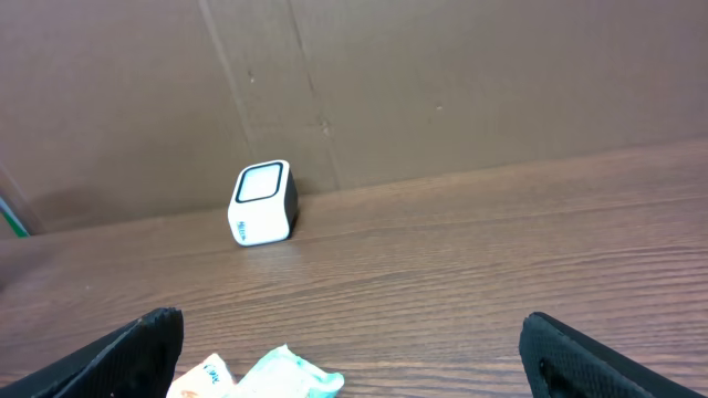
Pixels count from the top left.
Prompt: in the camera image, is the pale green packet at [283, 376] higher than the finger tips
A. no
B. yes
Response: A

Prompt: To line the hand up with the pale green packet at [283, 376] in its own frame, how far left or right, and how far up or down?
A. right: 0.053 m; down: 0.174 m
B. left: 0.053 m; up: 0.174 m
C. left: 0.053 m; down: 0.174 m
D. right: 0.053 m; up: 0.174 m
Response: C

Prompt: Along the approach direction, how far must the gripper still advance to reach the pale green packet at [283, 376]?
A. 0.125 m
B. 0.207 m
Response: A

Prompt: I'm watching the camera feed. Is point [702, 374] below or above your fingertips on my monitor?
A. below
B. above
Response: A

